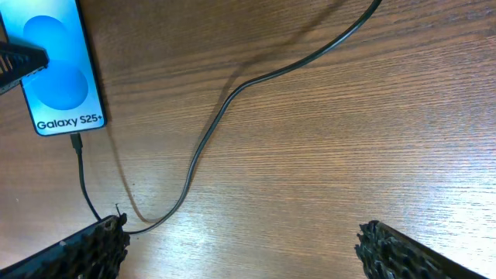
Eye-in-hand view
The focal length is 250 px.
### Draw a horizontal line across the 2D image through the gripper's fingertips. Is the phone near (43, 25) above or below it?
above

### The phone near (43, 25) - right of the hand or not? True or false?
false

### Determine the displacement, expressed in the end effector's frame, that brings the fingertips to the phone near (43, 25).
0.222 m left / 0.070 m up / 0.225 m forward

